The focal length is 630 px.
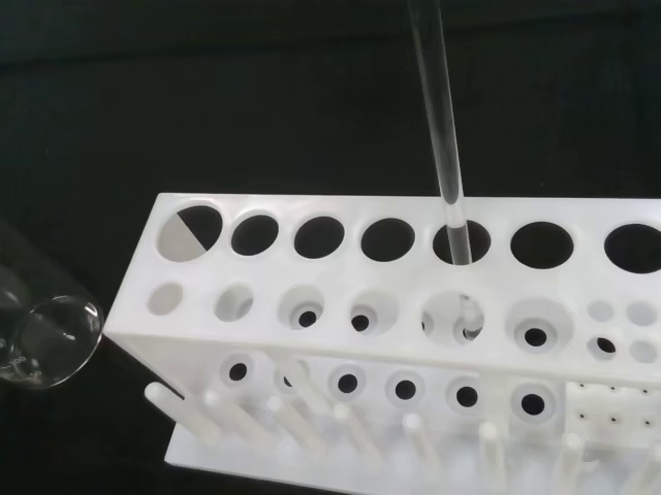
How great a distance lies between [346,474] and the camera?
0.28 metres

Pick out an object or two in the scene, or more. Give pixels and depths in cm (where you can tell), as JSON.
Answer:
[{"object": "small clear beaker", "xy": [42, 329]}, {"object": "clear glass rod", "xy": [438, 124]}, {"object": "white test tube rack", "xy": [360, 344], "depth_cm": 22.3}]

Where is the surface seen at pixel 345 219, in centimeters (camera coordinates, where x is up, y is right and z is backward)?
(1.2, 0.5, -25.5)

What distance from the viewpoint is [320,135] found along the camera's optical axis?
1.337 feet

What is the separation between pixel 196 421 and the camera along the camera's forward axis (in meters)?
0.28

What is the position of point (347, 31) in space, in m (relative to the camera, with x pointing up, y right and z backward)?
(0.157, 0.010, -0.458)

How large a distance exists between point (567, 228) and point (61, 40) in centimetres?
46.9

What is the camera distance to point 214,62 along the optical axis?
0.47 metres

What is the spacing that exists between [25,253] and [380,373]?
18.2 centimetres

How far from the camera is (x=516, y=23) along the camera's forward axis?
422 mm

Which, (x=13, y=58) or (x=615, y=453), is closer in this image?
(x=615, y=453)

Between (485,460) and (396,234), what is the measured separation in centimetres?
14.5

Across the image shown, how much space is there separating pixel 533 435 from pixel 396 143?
0.19 metres

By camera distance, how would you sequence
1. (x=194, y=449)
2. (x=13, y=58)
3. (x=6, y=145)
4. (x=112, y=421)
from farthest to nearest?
(x=13, y=58)
(x=6, y=145)
(x=112, y=421)
(x=194, y=449)

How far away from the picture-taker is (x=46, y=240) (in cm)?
41.2

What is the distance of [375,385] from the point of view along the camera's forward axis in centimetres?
30.2

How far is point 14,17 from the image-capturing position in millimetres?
574

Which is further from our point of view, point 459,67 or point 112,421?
point 459,67
